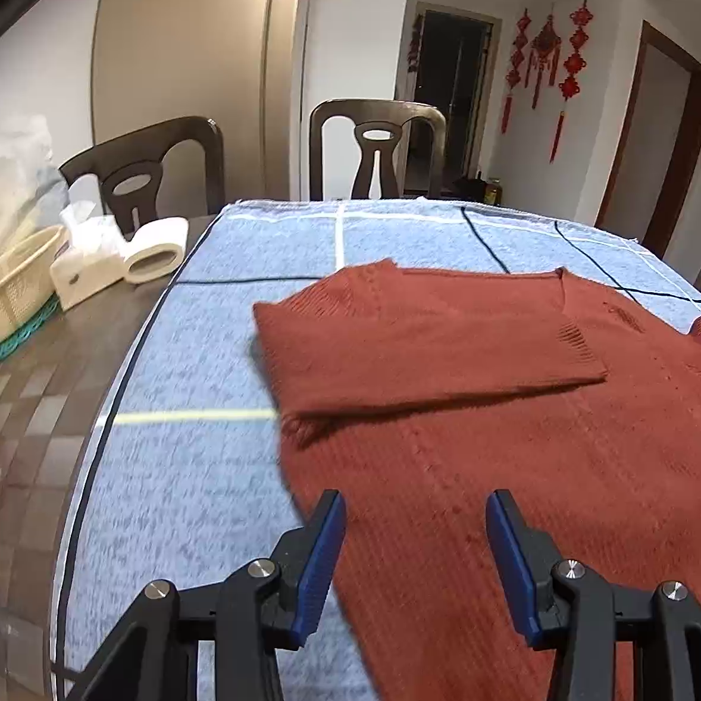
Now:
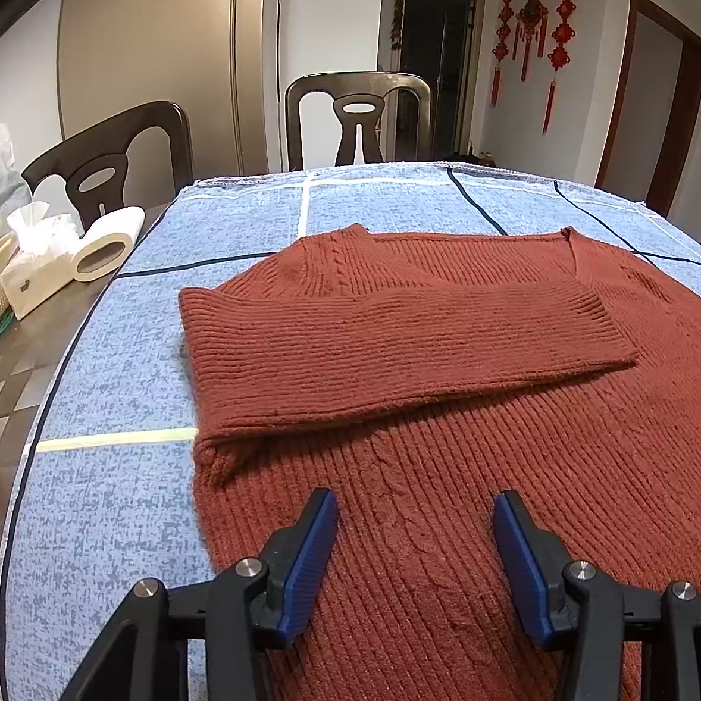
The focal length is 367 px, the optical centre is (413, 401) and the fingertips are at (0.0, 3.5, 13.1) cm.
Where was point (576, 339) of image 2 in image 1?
[558, 359]
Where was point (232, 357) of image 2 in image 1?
[304, 358]
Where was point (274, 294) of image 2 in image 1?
[326, 312]
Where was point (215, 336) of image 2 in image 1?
[288, 342]
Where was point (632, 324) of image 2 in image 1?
[606, 349]
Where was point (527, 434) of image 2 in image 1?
[517, 426]
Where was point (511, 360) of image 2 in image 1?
[508, 373]
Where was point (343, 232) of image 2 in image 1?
[377, 265]
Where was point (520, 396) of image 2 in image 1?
[513, 399]
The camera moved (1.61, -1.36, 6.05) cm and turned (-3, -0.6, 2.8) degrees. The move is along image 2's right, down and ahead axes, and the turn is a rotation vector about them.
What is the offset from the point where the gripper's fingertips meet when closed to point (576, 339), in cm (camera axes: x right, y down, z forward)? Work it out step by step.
Match in image 1: (558, 359)
Lens distortion: too large to triangulate
Depth by eye ≈ 18.7 cm
Right of the camera ≈ 9.1 cm
Down from the camera ≈ -3.5 cm
Offset = (right, down, depth) - fingertips = (9.1, -3.5, 18.7) - (0.0, 3.5, 13.1) = (9.1, -7.0, 5.6) cm
Would the fingertips close on that exact spot? no
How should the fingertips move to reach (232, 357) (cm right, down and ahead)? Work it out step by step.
Match in image 1: (304, 358)
Lens distortion: too large to triangulate
Depth by eye ≈ 14.5 cm
Right of the camera ≈ -7.9 cm
Down from the camera ≈ -1.9 cm
Offset = (right, down, depth) - fingertips = (-7.9, -1.9, 14.5) - (0.0, 3.5, 13.1) = (-7.9, -5.4, 1.4) cm
Would the fingertips close on that exact spot? no
